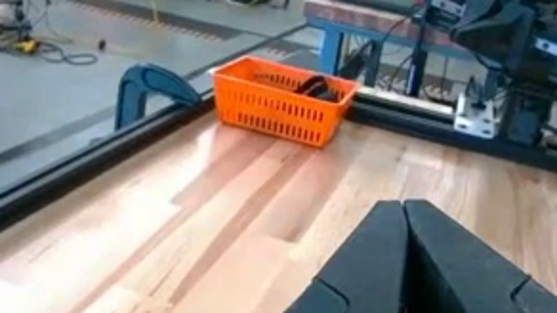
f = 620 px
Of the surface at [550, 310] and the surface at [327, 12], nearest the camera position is the surface at [550, 310].
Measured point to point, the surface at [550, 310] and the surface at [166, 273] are 383 mm apart.
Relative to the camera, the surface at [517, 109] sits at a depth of 730 mm.
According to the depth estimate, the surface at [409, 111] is 825 mm from the camera.
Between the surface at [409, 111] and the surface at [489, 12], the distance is 259 mm.
